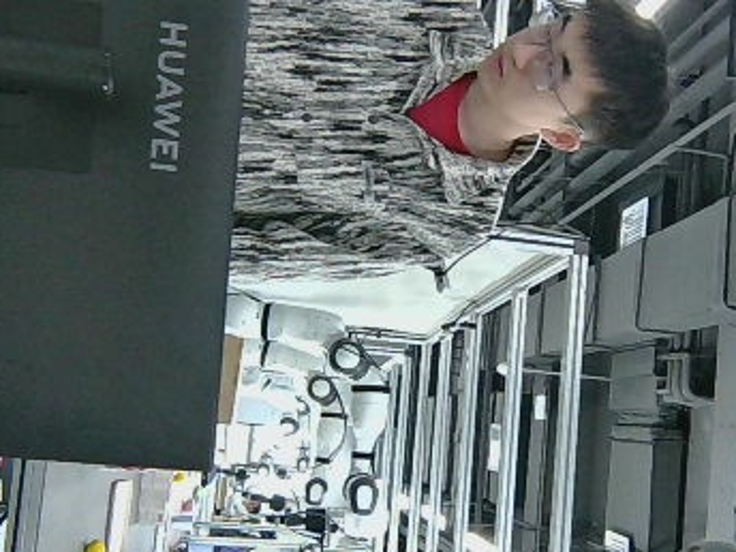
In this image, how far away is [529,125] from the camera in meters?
1.400

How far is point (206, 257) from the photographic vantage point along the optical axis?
73.5 cm

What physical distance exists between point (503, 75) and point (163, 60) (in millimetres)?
741

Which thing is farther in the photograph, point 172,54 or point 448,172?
point 448,172

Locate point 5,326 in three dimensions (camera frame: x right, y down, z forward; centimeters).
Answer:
(-25.4, 3.6, 72.7)

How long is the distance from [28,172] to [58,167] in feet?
0.068

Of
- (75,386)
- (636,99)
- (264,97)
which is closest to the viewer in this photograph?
(75,386)

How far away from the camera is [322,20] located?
148.9cm

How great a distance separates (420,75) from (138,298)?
0.897 metres

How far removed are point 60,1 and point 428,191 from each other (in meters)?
0.861

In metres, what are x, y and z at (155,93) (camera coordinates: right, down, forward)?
(-0.150, -0.130, 0.740)

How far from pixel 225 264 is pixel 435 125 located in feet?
2.721

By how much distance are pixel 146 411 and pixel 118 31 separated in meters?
0.272

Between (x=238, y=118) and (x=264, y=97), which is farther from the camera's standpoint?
(x=264, y=97)

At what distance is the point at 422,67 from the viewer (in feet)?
5.027

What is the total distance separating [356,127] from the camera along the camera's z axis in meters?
1.513

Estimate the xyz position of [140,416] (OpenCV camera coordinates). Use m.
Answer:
(-0.162, 0.101, 0.726)

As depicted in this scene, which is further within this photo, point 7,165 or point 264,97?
point 264,97

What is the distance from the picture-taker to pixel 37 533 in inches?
82.67

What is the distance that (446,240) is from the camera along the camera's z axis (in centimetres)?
158.7

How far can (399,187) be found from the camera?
1534mm

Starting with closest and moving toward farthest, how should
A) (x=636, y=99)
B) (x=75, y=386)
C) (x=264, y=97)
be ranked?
1. (x=75, y=386)
2. (x=636, y=99)
3. (x=264, y=97)

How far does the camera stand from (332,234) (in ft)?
5.127
